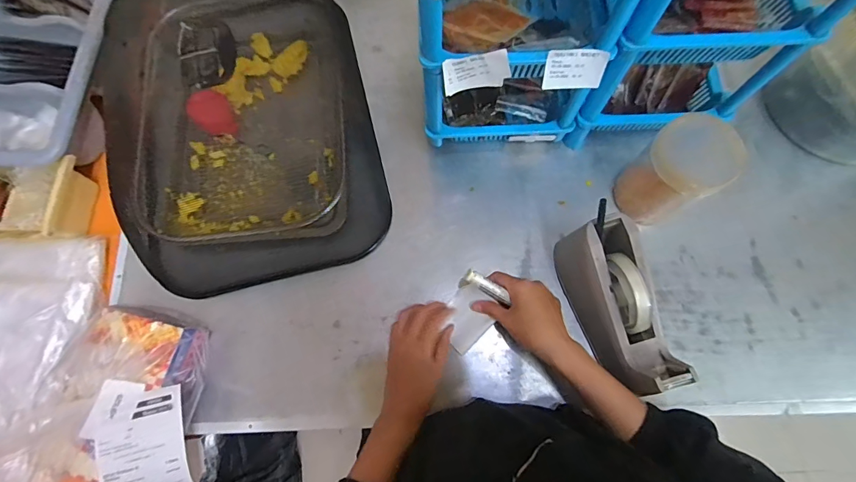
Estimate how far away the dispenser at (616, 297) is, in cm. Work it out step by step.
Opposite edges: (599, 199), (677, 387)
True size ≈ 23.5 cm
Size in the image = √((677 − 599)² + (387 − 199)²) = 204 px
Focal length ≈ 410 px
Distance from the camera = focal length × true size / size in the image = 410 × 23.5 / 204 = 47.2 cm
